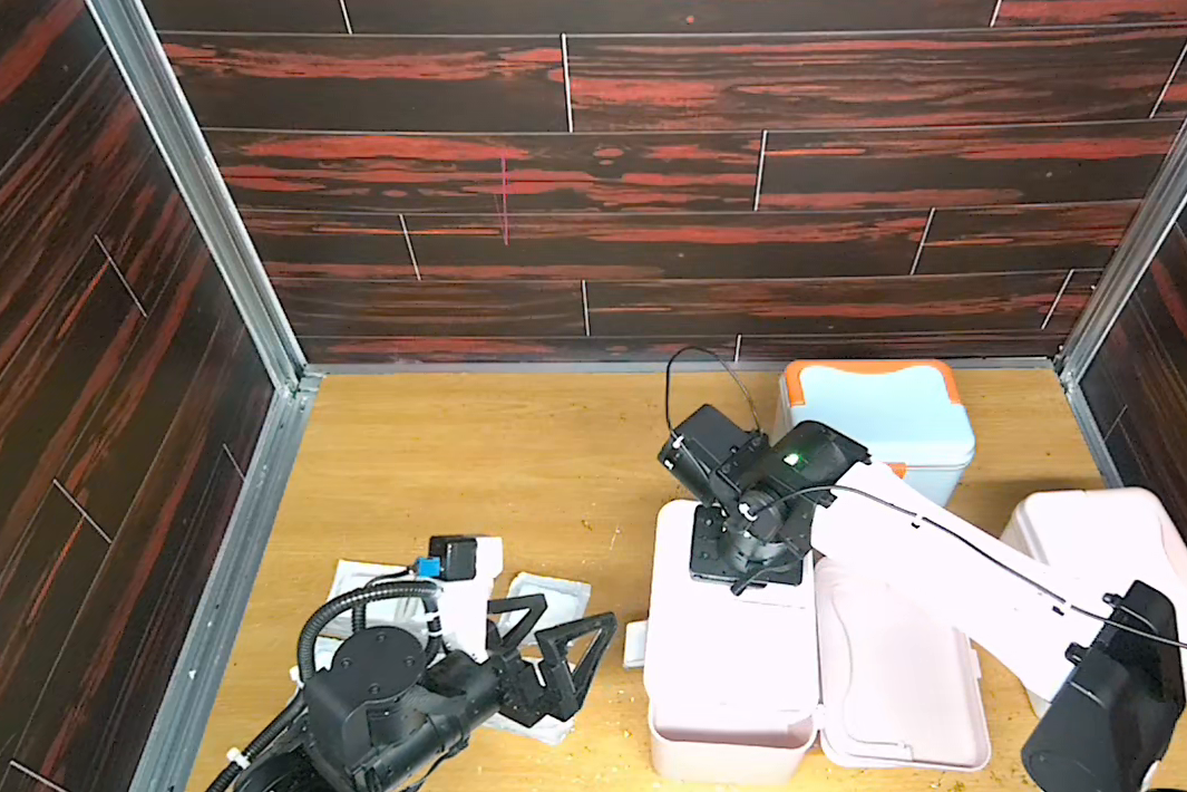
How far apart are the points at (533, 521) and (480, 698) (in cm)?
46.3
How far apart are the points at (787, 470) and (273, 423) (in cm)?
92.9
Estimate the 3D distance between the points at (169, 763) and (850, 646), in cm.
74.7
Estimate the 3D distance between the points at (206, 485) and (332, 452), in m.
0.162
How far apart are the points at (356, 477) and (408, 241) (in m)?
0.325
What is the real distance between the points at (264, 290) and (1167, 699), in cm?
112.3
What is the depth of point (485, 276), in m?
1.120
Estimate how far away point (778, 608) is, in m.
0.777
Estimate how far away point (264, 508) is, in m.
1.103
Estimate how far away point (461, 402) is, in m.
1.200
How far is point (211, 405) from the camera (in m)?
1.056
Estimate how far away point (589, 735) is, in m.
0.886
